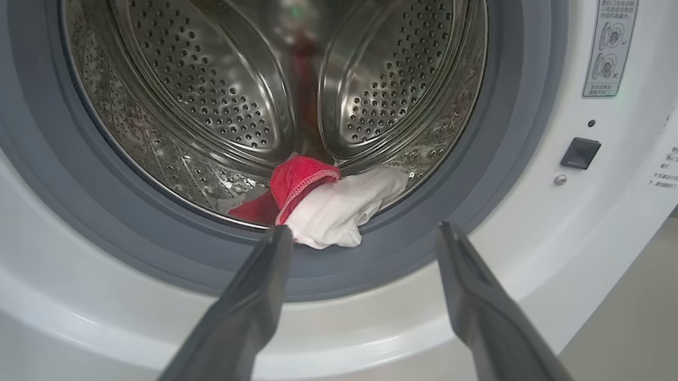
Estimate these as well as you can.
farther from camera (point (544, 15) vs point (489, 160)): point (489, 160)
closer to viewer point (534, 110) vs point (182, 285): point (534, 110)
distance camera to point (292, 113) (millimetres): 577
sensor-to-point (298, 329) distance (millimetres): 312
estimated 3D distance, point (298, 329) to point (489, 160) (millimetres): 202
